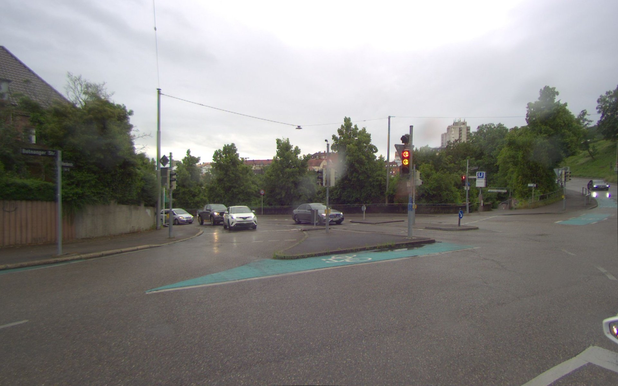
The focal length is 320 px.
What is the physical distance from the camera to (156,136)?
20693 millimetres

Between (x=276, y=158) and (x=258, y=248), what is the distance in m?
29.9

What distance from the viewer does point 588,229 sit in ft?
43.6

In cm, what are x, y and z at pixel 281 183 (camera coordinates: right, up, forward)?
(-372, 144, 3970)

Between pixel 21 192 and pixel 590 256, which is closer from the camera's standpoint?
pixel 590 256

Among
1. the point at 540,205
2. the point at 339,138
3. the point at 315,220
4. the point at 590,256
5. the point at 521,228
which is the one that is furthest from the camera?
the point at 339,138

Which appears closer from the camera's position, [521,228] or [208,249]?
[208,249]

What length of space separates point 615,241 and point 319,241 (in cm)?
970

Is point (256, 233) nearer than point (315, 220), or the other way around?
point (256, 233)

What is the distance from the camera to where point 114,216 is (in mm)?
15801

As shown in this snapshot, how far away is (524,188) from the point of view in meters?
30.2

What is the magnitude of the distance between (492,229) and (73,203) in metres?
18.0

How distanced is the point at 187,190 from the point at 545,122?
46.3 m

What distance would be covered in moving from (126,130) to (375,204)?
23.1 meters

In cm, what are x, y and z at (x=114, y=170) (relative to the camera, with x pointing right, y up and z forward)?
(-914, 114, 1470)

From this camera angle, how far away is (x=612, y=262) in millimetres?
7222

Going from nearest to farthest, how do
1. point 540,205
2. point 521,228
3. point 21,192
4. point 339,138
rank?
point 21,192 → point 521,228 → point 540,205 → point 339,138

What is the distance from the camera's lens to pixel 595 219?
16692mm

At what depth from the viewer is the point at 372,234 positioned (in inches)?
485

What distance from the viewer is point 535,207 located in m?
25.8

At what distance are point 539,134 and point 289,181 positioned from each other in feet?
88.8

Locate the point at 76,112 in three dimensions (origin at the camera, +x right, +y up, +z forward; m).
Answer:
(-9.52, 3.24, 12.84)

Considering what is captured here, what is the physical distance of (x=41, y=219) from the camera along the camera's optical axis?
12.1 meters
